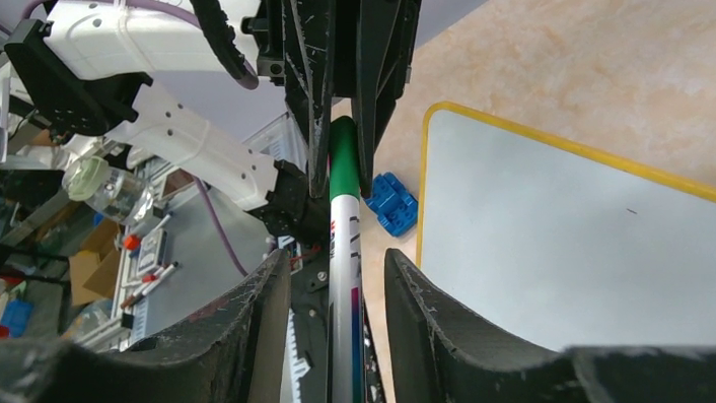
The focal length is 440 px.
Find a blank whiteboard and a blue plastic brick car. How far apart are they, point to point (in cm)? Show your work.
Blank whiteboard: pixel (590, 256), depth ≈ 28.5 cm
Blue plastic brick car: pixel (392, 203), depth ≈ 60.1 cm
Gap in the image plane ≈ 10.3 cm
Depth gap = 60.1 - 28.5 = 31.6 cm
Total distance = √(gap in the image plane² + depth gap²) = √(10.3² + 31.6²) = 33.2 cm
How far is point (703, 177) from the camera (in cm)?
42.6
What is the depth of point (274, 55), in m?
0.218
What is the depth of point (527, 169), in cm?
30.4
